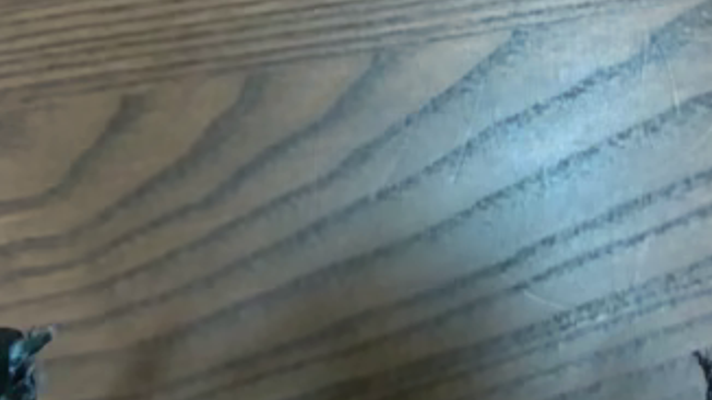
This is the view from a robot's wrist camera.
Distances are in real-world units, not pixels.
the spot at pixel [651, 348] to the spot at pixel [129, 331] dist:
11.4 cm
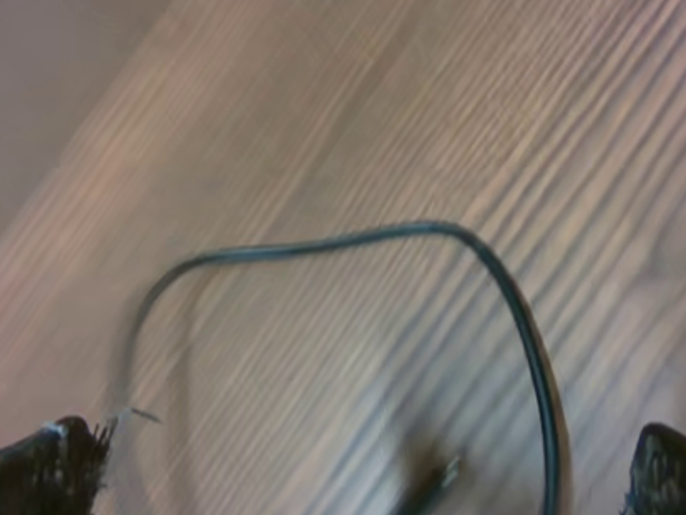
the spot at pixel [170, 85] to the spot at pixel [156, 196] dist:
7.2 cm
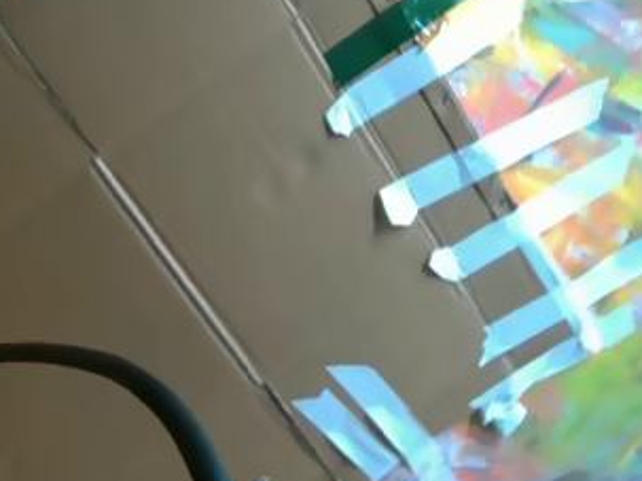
the spot at pixel [272, 293] to the spot at pixel [189, 276] dist:
11.0 cm
